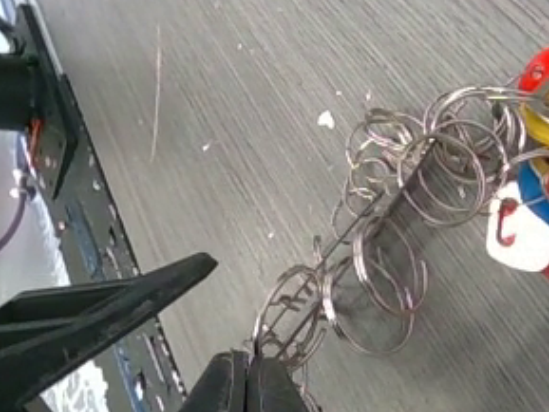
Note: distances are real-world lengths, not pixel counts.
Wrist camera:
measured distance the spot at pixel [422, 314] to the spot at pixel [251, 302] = 11.6 cm
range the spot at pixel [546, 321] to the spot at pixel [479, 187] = 4.6 cm
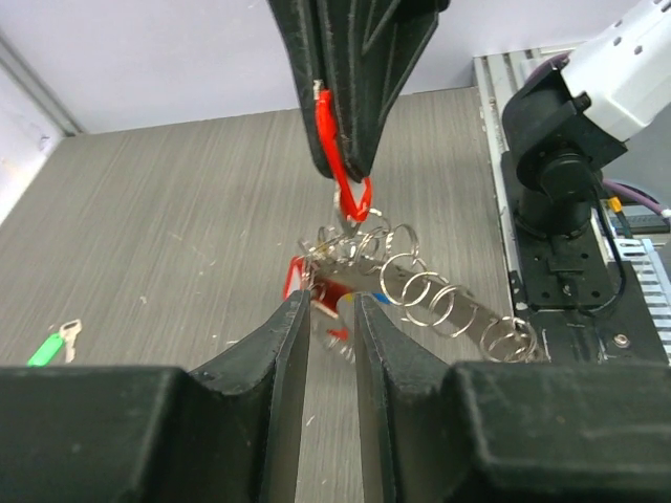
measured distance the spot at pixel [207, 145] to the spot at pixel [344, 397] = 44.1 cm
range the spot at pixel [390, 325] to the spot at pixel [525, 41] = 62.2 cm
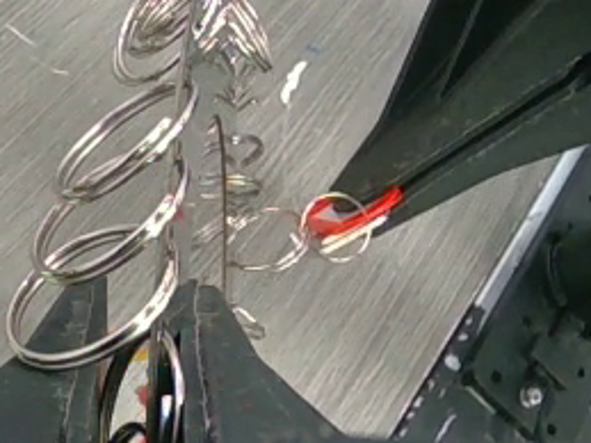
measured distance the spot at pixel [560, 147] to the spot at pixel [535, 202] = 32.9 cm
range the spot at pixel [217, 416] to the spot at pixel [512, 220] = 46.8 cm
